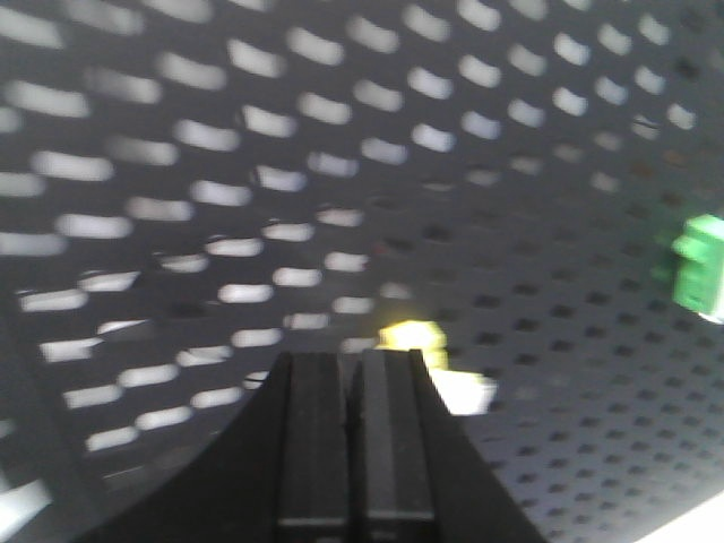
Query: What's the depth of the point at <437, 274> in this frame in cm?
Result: 18.1
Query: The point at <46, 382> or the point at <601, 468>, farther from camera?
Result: point at <601, 468>
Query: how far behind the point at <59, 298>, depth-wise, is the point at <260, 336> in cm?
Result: 2.4
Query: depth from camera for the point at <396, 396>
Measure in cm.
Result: 9.3
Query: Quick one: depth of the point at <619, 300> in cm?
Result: 21.7
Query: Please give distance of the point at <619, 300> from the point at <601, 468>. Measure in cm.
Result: 9.1
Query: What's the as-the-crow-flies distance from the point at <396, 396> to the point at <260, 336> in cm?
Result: 8.1
